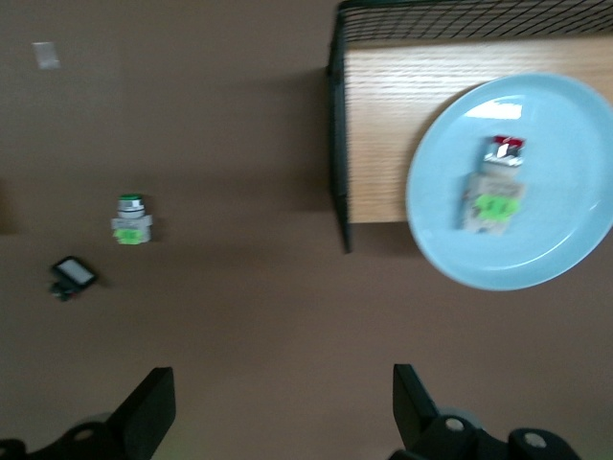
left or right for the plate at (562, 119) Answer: right
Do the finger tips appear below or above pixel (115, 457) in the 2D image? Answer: above
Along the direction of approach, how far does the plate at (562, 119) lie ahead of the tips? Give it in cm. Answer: 16.2 centimetres
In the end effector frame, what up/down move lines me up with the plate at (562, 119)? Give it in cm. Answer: up: 14.6 centimetres
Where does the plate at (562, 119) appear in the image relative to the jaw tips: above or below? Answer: above
